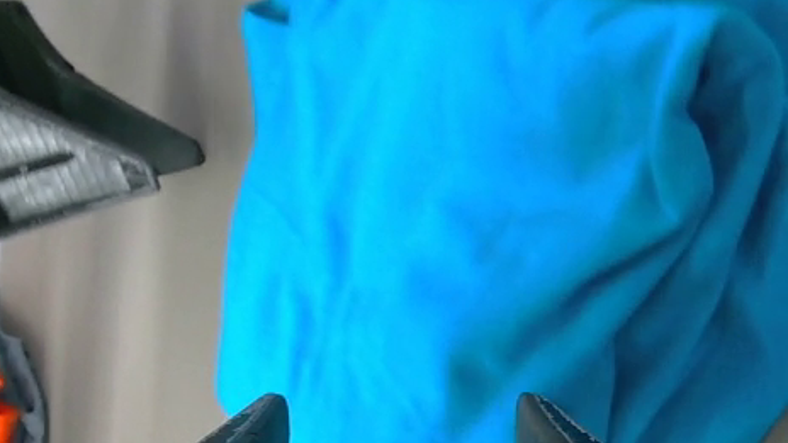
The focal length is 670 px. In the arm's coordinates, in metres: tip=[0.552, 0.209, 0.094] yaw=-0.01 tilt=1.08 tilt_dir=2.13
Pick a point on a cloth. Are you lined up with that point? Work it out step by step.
Cloth: at (612, 187)
Spot straight below the gripper: (477, 394)
Gap right in the picture ≈ 0.034 m
Gap up in the picture ≈ 0.049 m
Picture right, in the arm's axes = (cos(yaw), sin(yaw)) = (cos(-0.01), sin(-0.01)) = (1.000, -0.010)
Picture up, in the arm's axes = (-sin(yaw), cos(yaw)) = (0.010, 1.000)
Move = gap right × picture right + gap up × picture up = 0.034 × (1.000, -0.010) + 0.049 × (0.010, 1.000) = (0.034, 0.049) m
Goal = tip + move = (0.552, 0.209) + (0.034, 0.049) = (0.586, 0.258) m
Length of the move = √(0.034² + 0.049²) = 0.060 m
Lined up (within 0.02 m)? 0.060 ≥ 0.02, so no
